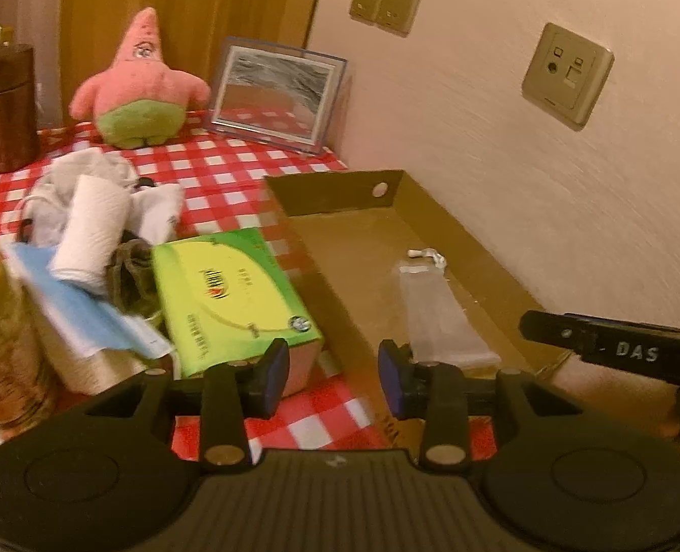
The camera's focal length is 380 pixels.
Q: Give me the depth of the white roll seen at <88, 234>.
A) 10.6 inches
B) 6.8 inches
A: A) 10.6 inches
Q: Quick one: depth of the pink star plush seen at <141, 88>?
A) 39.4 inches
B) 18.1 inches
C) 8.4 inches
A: B) 18.1 inches
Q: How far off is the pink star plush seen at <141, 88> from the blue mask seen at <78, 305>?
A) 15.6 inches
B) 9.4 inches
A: A) 15.6 inches
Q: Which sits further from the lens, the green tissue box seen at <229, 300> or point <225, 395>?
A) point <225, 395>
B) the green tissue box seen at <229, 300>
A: B) the green tissue box seen at <229, 300>
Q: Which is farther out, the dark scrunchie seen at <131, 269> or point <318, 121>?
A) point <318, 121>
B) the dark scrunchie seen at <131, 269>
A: A) point <318, 121>
